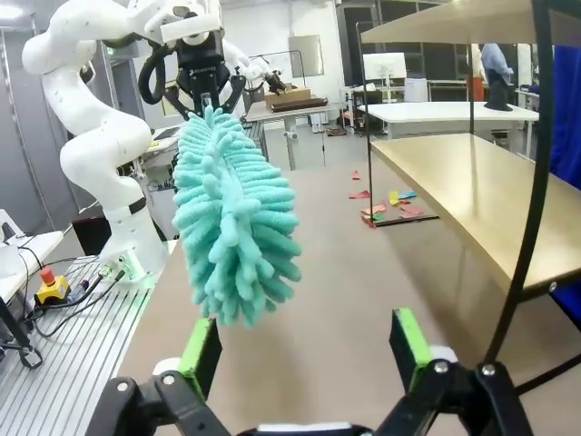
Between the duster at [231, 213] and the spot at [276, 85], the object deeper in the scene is the spot at [276, 85].
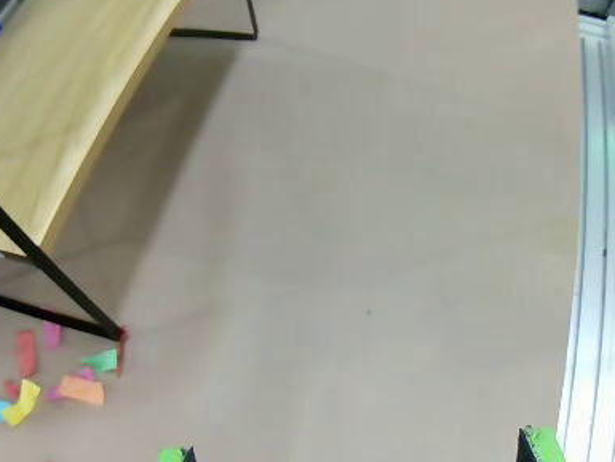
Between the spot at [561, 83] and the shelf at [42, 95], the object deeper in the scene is the spot at [561, 83].
